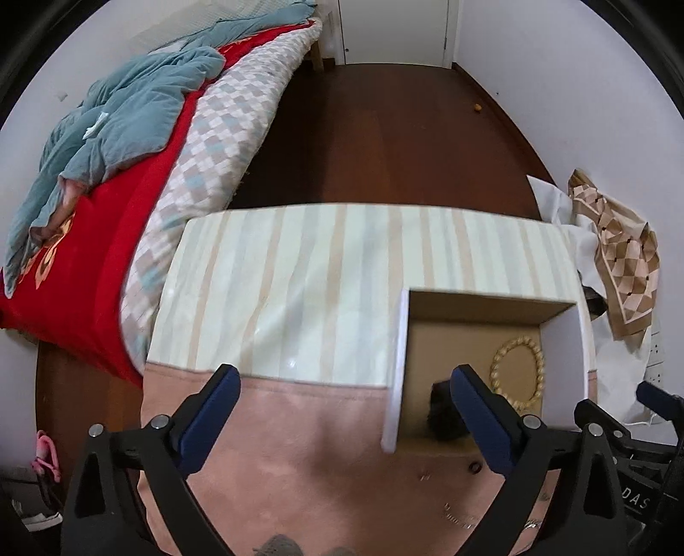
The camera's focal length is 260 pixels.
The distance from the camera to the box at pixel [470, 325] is 0.246 m.
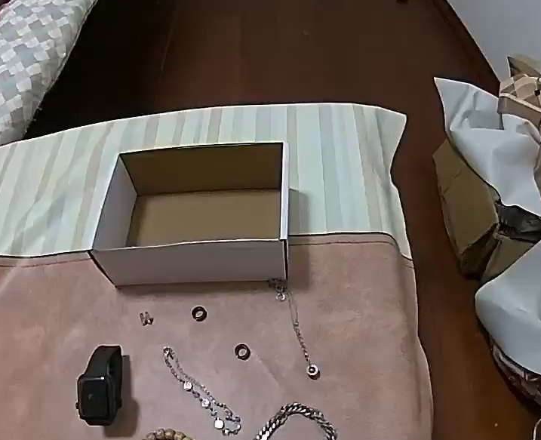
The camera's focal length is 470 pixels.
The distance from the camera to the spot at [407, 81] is 1.353 m.
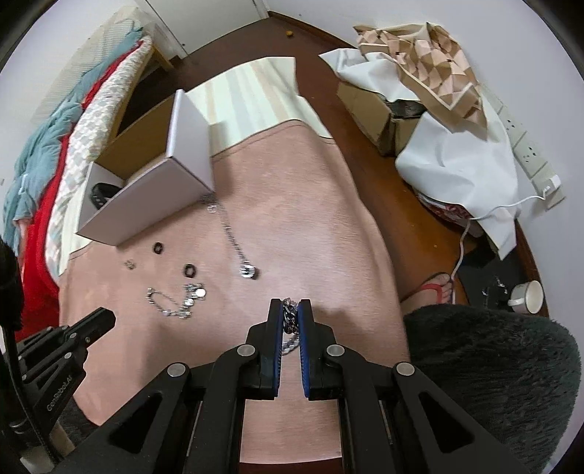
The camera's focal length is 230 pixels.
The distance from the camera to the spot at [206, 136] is 0.242 m.
